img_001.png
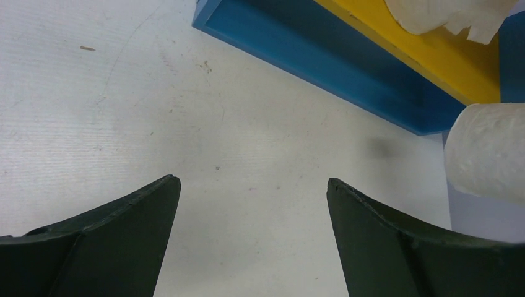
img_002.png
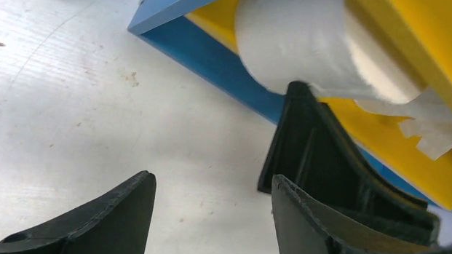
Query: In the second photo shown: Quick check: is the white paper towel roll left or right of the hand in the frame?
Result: Right
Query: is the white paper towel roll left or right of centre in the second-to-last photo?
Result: Right
